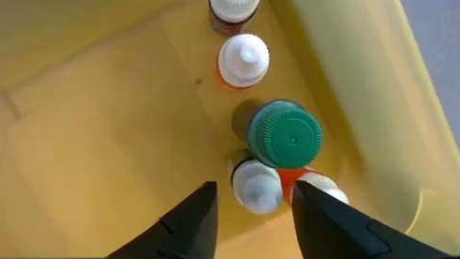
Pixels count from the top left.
What's the straight-line gap from fingertip to the green-capped bottle located at (284, 136)?
38 millimeters
